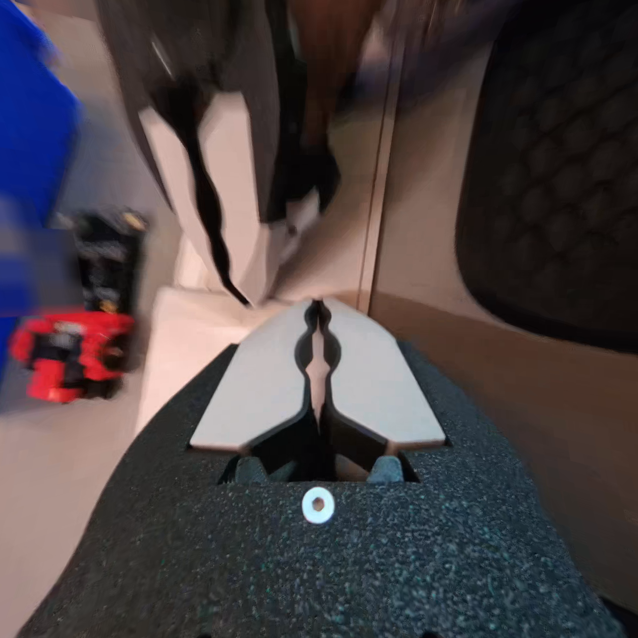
- Judge whether pixel [425, 125] lies more than 200 mm away from the camera. Return a boolean.
- false
- Estimate how far from the lens pixel [212, 256] is. Answer in mm.
- 130 mm
- How far away does pixel [629, 56] sit from the point where this was shot? Answer in mm.
- 111 mm
